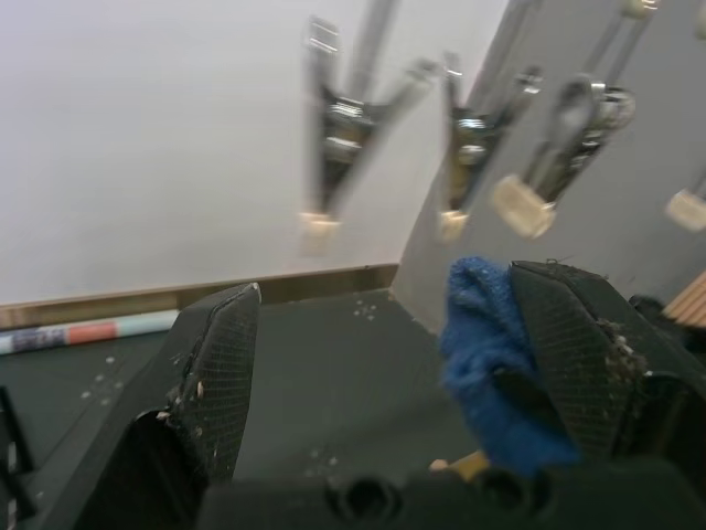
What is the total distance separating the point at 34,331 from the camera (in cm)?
86.8

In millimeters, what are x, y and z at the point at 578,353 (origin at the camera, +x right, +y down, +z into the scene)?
(39, 16, 75)

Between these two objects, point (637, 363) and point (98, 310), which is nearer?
point (637, 363)

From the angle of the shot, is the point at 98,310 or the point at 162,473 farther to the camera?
the point at 98,310

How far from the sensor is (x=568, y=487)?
2.09 inches

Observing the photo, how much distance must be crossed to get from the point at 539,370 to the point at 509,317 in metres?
0.018

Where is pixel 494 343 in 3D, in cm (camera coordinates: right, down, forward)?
(3.5, 2.1, 11.0)

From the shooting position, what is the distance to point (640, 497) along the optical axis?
5.1cm

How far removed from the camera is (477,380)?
0.108 meters

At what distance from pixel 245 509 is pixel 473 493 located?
0.029 metres

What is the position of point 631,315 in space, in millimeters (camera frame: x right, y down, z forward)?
(46, 9, 72)

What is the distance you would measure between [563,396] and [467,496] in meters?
0.038

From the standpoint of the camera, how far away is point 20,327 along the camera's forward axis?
0.867 m

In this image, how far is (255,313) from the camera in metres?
0.107

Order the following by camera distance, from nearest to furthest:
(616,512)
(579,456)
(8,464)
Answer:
1. (616,512)
2. (579,456)
3. (8,464)

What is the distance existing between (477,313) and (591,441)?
0.159 ft

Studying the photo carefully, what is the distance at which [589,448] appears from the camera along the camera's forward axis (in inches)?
2.90

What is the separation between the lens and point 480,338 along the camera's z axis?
11.4cm

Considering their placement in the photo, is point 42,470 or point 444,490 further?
point 42,470

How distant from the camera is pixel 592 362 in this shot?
71mm

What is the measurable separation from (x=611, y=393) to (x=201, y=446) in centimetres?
6.5

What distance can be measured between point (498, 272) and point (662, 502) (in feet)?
0.239

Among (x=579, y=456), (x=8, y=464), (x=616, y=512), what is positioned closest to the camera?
(x=616, y=512)
